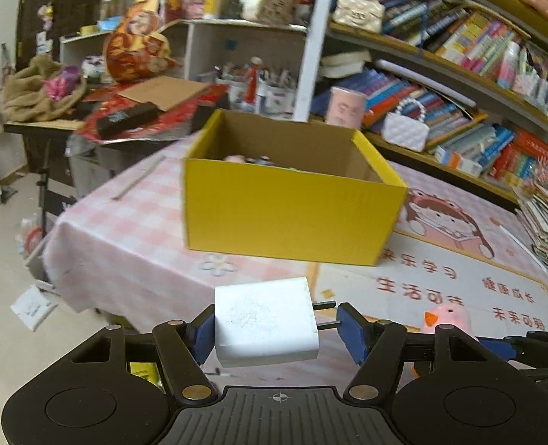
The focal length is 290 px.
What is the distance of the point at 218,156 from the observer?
462 millimetres

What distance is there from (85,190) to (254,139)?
1.227m

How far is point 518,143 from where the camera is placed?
65.1cm

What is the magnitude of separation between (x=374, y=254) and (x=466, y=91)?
73.1cm

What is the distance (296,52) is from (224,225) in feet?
2.907

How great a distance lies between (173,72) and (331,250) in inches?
34.63

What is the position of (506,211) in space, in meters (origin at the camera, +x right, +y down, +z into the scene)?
(0.710, -0.048, 0.657)

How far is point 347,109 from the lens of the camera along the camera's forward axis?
0.607m

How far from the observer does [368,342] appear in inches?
3.80

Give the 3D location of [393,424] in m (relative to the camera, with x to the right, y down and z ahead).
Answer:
(0.025, 0.042, 0.045)

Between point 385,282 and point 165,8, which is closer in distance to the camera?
point 385,282

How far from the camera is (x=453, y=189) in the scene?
0.679 meters

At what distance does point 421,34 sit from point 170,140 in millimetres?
728

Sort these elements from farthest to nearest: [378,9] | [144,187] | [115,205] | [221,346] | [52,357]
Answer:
[52,357] → [378,9] → [144,187] → [115,205] → [221,346]

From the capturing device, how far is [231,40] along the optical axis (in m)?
0.961

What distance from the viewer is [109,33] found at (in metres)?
0.832

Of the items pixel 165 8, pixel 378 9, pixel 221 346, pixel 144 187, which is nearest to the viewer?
pixel 221 346

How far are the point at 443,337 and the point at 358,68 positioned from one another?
0.782 metres

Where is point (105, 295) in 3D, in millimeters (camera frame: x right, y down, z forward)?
(-276, 114, 396)

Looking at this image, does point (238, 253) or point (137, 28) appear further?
point (137, 28)

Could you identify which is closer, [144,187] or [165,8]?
[144,187]

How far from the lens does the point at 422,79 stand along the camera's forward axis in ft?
2.111

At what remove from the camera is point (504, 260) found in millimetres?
430
